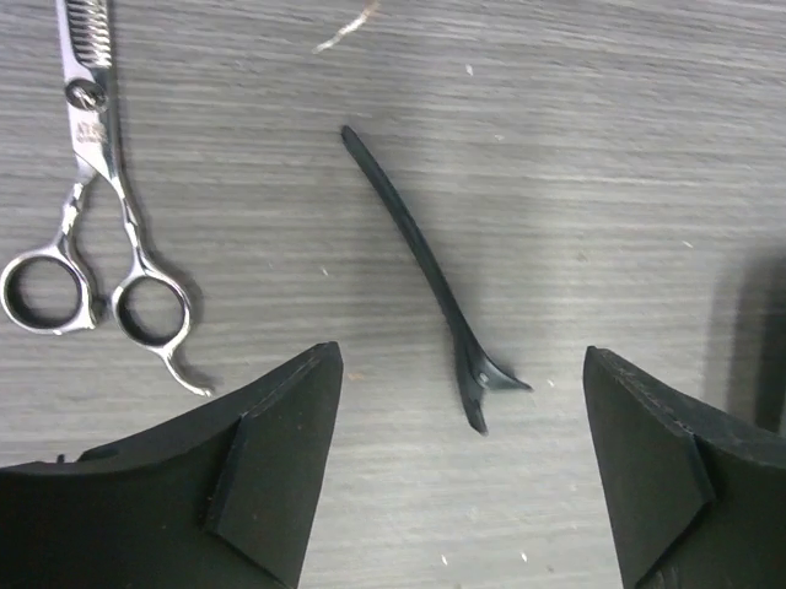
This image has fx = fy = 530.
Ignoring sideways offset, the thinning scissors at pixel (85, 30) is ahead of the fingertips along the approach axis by 3 in.
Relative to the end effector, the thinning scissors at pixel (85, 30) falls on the left.
